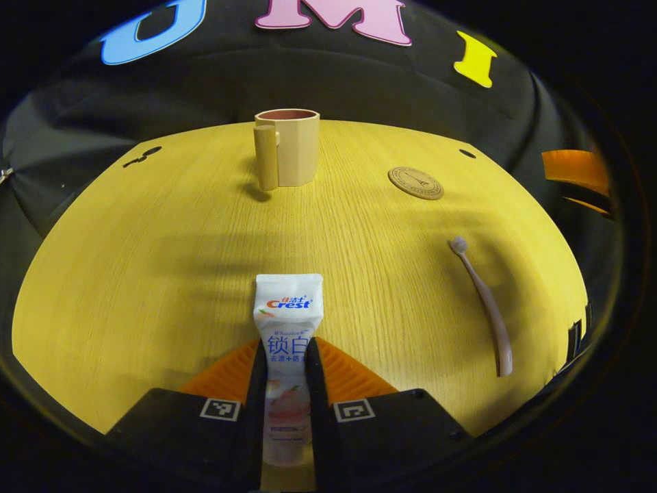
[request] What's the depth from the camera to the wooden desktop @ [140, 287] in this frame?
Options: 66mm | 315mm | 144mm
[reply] 144mm
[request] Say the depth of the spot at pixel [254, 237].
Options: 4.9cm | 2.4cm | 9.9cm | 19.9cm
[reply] 19.9cm
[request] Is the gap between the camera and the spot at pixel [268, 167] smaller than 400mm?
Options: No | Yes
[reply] Yes
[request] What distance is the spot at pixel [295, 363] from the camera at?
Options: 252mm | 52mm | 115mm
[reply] 115mm
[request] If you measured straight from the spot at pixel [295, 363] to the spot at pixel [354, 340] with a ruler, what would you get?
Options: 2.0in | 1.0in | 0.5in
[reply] 2.0in
